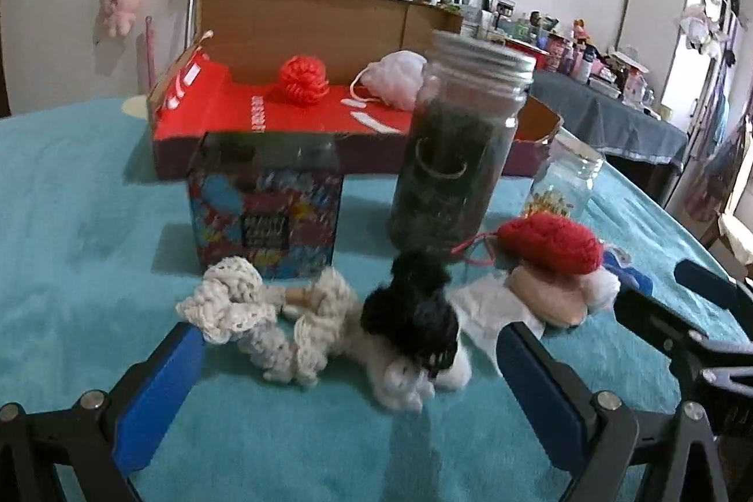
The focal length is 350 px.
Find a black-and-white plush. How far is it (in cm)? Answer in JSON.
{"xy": [411, 311], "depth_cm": 11.5}
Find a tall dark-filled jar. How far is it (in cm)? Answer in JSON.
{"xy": [475, 84], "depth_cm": 14.5}
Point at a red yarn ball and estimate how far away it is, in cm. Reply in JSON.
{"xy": [302, 77], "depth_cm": 36.8}
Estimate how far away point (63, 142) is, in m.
0.279
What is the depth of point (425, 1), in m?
1.191
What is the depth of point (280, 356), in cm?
12.9
